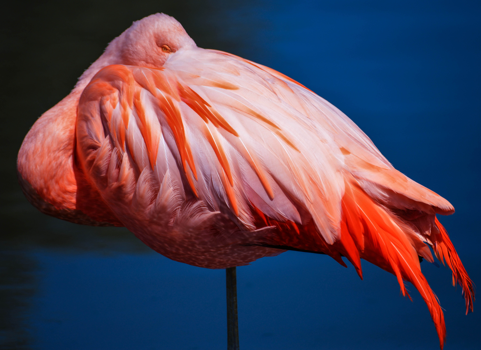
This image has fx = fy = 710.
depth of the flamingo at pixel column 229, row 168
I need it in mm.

833 mm

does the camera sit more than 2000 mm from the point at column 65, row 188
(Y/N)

N

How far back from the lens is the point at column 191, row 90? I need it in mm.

871 mm

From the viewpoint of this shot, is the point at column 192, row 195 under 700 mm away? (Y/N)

N

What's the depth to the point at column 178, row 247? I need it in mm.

892 mm

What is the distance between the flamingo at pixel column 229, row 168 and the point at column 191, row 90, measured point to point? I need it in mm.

114 mm

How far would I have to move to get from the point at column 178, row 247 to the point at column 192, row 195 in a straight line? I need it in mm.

82 mm

